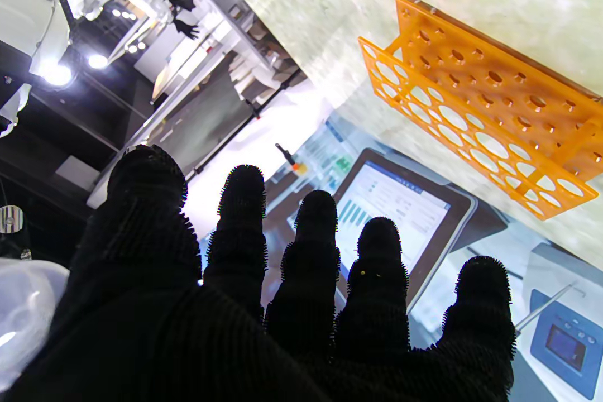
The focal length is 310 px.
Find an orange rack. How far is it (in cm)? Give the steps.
Position in the image: (527, 129)
Opposite edges: (390, 45), (596, 175)
Size in pixels = sqrt((596 - 390)^2 + (175 - 45)^2) = 244 px
Actual size: about 19.9 cm
Distance = focal length * actual size / size in pixels = 310 * 19.9 / 244 = 25.3 cm
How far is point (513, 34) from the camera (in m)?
0.205
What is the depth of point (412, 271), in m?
0.686
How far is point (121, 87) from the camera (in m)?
4.276
